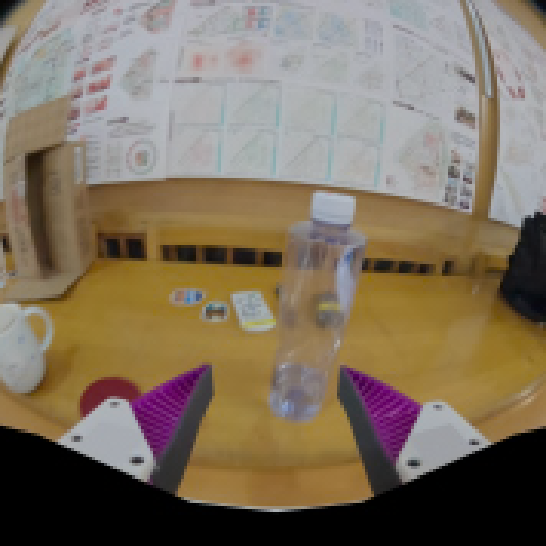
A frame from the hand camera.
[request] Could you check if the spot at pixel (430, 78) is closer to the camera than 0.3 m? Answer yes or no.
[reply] No
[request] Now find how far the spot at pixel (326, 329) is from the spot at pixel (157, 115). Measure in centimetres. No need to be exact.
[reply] Approximately 58 cm.
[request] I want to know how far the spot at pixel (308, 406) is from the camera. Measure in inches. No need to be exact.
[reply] Approximately 10 in.
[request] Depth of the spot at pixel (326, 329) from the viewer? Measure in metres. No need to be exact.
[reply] The depth is 0.21 m.
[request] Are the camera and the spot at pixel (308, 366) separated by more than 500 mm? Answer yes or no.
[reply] No
